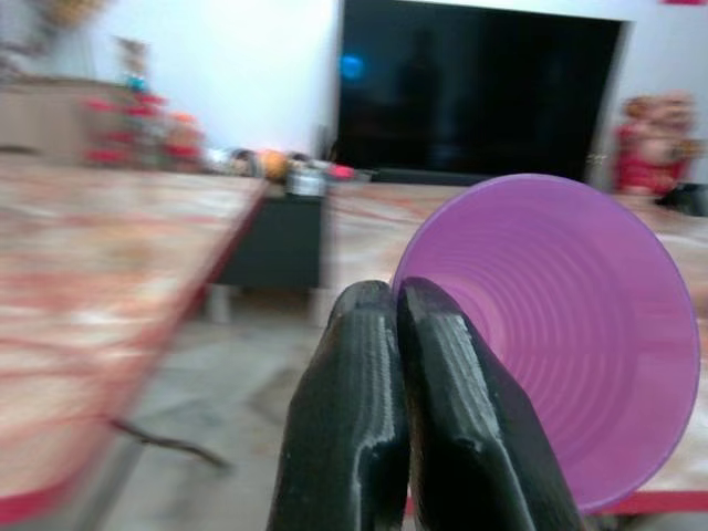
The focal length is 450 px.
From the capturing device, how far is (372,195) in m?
0.932

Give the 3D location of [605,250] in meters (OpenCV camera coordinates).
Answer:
(0.067, -0.004, 0.120)

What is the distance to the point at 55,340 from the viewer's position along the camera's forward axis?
0.366 m

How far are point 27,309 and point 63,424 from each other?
180 millimetres

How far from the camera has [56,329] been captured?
1.246ft

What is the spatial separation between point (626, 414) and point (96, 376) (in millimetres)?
338

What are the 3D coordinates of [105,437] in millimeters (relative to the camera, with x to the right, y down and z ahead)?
(-158, 108, 282)

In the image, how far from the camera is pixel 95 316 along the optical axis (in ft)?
1.321

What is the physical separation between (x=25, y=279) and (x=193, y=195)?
46.0 cm

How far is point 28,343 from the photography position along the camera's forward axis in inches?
14.11

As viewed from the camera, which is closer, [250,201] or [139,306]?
[139,306]

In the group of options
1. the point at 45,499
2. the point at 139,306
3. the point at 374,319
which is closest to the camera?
the point at 374,319

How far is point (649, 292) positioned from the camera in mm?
113

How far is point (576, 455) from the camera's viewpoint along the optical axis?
11.3 centimetres

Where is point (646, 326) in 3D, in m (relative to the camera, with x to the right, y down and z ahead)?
(0.075, 0.015, 0.115)

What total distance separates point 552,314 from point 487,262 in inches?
1.01

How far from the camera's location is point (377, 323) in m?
0.071

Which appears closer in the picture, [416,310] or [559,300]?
[416,310]

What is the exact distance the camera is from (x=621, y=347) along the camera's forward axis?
121mm

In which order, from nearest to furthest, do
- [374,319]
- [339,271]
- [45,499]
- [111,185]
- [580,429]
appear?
[374,319], [580,429], [45,499], [339,271], [111,185]

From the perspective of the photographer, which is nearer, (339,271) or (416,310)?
(416,310)

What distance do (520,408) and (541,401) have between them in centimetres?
8.4

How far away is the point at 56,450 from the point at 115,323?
14.8 cm
